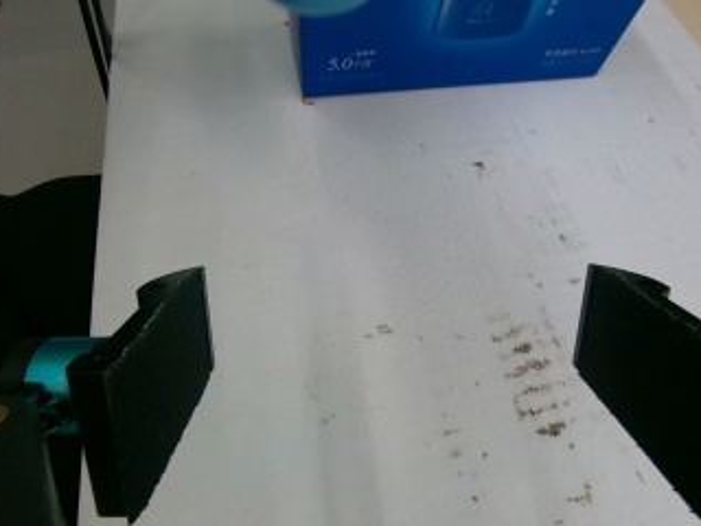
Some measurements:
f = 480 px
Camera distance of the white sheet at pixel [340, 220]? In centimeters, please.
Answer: About 31 cm
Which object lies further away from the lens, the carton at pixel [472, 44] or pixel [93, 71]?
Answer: Pixel [93, 71]
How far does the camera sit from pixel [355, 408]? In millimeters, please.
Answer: About 251 mm
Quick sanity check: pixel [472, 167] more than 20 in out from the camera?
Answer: No
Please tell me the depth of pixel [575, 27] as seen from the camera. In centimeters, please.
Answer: About 35 cm
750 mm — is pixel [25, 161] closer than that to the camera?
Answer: No
